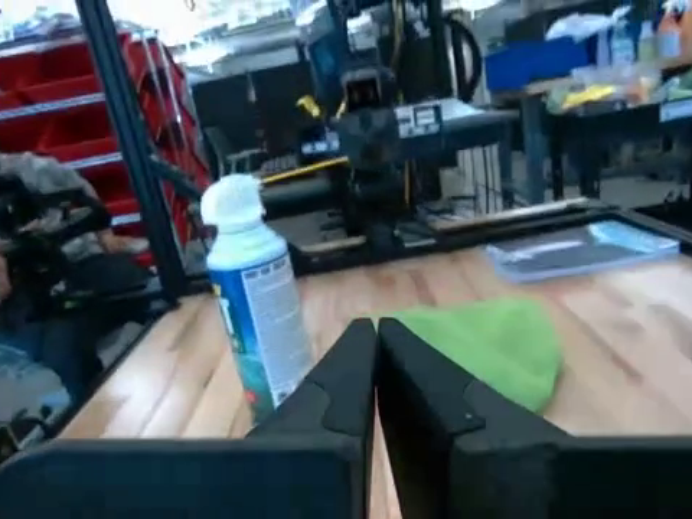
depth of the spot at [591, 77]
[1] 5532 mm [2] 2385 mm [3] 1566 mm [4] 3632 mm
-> 2
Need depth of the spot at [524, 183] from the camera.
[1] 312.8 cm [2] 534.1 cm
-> 1
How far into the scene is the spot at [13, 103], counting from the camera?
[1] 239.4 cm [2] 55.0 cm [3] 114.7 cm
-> 1
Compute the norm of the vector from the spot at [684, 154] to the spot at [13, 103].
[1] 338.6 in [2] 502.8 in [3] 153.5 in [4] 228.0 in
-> 3
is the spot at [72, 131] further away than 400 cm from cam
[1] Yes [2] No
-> 2
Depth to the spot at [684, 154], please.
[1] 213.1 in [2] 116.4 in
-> 2
